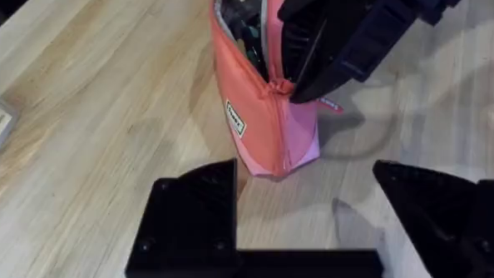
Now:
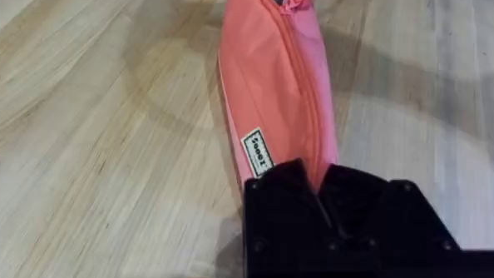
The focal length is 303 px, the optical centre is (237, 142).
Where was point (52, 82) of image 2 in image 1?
[96, 69]
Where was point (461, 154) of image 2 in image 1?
[431, 117]
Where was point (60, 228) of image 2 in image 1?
[102, 169]
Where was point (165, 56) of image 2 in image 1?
[179, 44]
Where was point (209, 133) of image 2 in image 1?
[210, 103]
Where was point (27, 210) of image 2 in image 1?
[80, 157]
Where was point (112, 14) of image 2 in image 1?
[140, 14]
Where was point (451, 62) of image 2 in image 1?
[436, 37]
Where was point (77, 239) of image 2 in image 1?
[113, 177]
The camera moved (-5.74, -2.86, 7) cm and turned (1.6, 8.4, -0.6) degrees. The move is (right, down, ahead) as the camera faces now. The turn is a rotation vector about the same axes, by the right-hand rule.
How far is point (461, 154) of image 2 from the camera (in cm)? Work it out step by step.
Match in image 1: (431, 117)
Lens distortion: small
Corrected for the turn = (431, 117) rotated by (-1.6, -8.4, 0.6) degrees = (373, 129)
Disparity in x = 373 − 461 = -88 px
Pixels from centre = 373 − 237 = 136 px
Depth = (focal length × move right − pixels from centre × move ahead) / disparity = (303 × (-5.74) − 136 × 7) / (-88) = (-1739.22 − 952) / (-88) = -2691.22 / (-88) = 30.6 cm
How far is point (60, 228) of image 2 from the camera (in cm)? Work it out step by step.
Match in image 1: (102, 169)
Lens distortion: small
Corrected for the turn = (102, 169) rotated by (-1.6, -8.4, 0.6) degrees = (44, 178)
Disparity in y = 178 − 228 = -50 px
Pixels from centre = 178 − 142 = 36 px
Depth = (focal length × move down − pixels from centre × move ahead) / disparity = (303 × (-2.86) − 36 × 7) / (-50) = (-866.58 − 252) / (-50) = -1118.58 / (-50) = 22.4 cm
